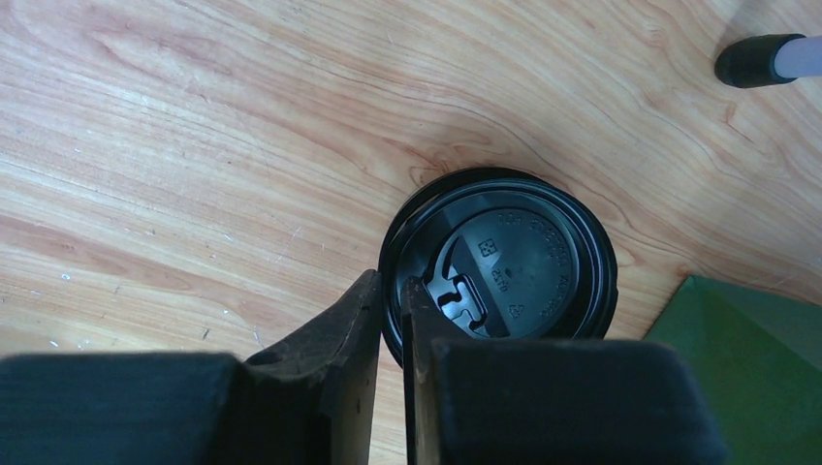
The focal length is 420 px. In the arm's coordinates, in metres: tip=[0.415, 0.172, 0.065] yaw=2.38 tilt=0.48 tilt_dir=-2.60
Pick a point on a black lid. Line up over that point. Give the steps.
Black lid: pixel (503, 242)
Spot straight below the gripper: (386, 262)
Offset right in the image ~ 0.046 m
Offset up in the image ~ 0.007 m
Image right, in the arm's axes = (cos(yaw), sin(yaw)) = (cos(2.38), sin(2.38)) = (-0.724, 0.690)
Image up, in the arm's axes = (-sin(yaw), cos(yaw)) = (-0.690, -0.724)
Move = offset right * image right + offset up * image up = 0.046 * (-0.724, 0.690) + 0.007 * (-0.690, -0.724) = (-0.038, 0.027) m
Target = tip + move = (0.415, 0.172) + (-0.038, 0.027) = (0.377, 0.199) m
Distance to move = sqrt((-0.038)**2 + 0.027**2) = 0.047 m
Lined up before the move (within 0.02 m)? 0.047 >= 0.02, so no
